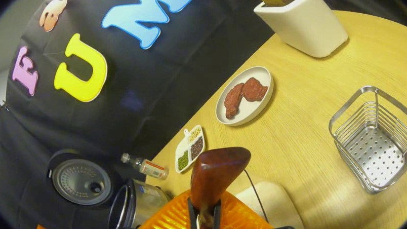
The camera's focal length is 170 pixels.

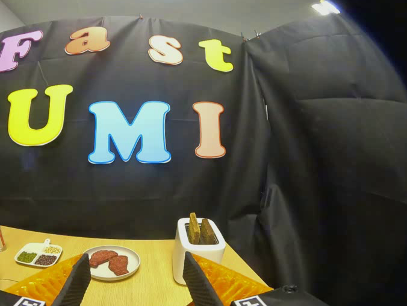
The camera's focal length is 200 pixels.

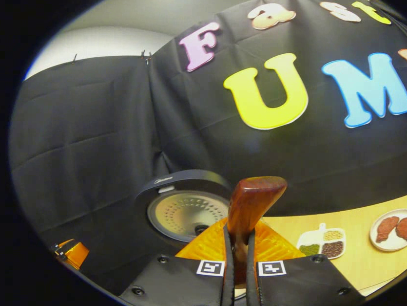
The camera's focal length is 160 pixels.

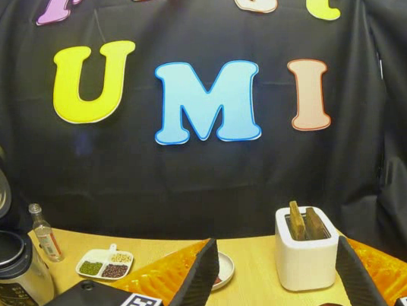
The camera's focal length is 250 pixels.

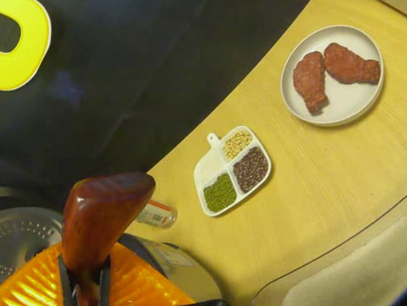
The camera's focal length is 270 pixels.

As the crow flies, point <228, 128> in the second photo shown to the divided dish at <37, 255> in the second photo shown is 1094 millimetres.
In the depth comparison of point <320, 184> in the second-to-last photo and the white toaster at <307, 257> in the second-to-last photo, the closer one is the white toaster at <307, 257> in the second-to-last photo.
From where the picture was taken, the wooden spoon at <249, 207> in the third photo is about 83 millimetres away.
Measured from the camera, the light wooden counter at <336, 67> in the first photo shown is 241 millimetres away.
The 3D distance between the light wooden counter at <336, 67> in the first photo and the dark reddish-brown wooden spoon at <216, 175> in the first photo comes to 347 millimetres.
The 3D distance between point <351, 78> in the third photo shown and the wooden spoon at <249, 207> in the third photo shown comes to 694 millimetres.
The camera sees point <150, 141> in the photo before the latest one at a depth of 856 millimetres.
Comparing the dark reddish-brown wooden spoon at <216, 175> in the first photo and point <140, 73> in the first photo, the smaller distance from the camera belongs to the dark reddish-brown wooden spoon at <216, 175> in the first photo.
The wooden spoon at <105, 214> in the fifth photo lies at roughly 81 millimetres from the camera.
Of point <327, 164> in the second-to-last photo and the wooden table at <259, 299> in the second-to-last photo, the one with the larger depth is point <327, 164> in the second-to-last photo.
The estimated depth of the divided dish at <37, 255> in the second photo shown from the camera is 375 millimetres.
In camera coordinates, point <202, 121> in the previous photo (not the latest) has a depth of 856 millimetres.
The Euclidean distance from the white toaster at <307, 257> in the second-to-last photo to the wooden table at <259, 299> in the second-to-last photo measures 158 millimetres.
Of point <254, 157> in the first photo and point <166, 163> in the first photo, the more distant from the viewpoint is point <166, 163> in the first photo.
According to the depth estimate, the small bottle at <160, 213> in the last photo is 532 millimetres from the camera.
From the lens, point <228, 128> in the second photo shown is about 1061 millimetres away.
